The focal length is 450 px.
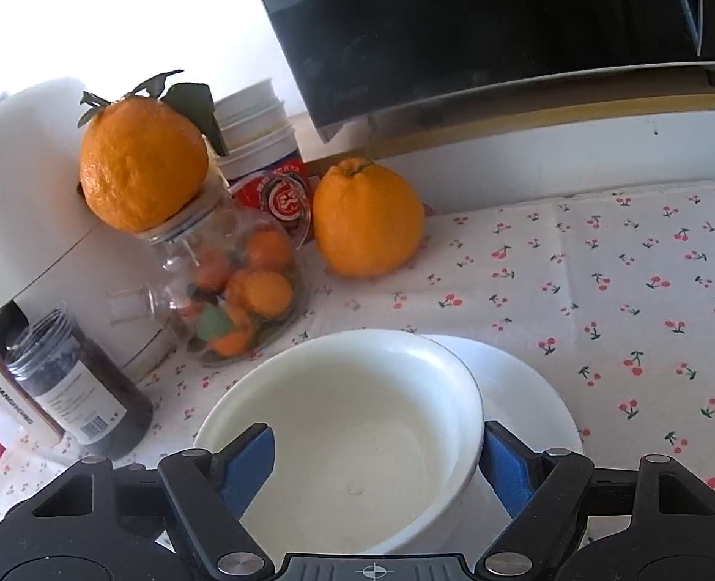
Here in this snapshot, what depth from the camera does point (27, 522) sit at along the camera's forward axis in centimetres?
5.4

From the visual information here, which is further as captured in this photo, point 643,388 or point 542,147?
point 542,147

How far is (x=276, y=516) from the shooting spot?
0.148m

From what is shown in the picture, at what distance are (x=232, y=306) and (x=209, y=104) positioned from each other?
158 millimetres

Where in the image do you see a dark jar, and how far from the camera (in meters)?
(69,382), 0.278 meters

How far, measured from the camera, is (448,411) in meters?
0.136

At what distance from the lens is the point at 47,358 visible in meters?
0.266

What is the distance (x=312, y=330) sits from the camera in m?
0.348

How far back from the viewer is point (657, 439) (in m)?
0.180

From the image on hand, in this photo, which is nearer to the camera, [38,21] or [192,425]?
[192,425]

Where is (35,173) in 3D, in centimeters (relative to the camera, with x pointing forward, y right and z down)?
(29.6, -26.1, -9.9)

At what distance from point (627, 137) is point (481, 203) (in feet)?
0.516

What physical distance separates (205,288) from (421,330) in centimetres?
16.8

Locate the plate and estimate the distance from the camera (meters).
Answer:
(522, 394), 0.186 meters

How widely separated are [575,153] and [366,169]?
0.193 m

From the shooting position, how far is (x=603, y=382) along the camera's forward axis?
22.0 cm

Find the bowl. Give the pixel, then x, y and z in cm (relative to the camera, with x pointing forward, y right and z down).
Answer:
(369, 419), at (16.4, 0.4, 4.7)

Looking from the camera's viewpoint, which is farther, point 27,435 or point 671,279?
point 27,435

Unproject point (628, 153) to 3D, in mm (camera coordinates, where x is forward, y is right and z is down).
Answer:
(352, 244, -129)

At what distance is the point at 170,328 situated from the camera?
39.8cm
